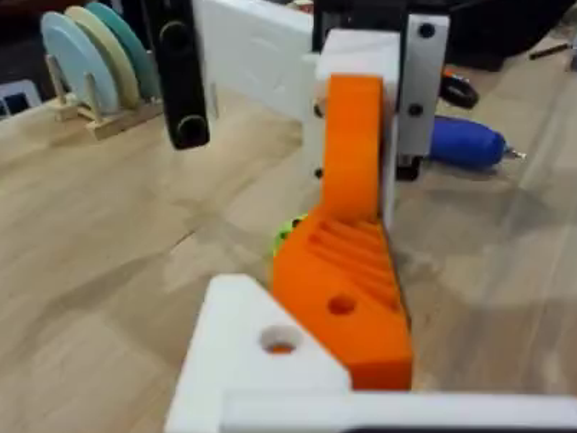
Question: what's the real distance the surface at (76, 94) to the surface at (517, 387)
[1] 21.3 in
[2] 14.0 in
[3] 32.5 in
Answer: [1] 21.3 in

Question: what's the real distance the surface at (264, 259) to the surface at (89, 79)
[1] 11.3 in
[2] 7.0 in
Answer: [1] 11.3 in

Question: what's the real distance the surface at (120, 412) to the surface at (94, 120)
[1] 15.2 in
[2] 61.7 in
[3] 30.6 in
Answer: [1] 15.2 in

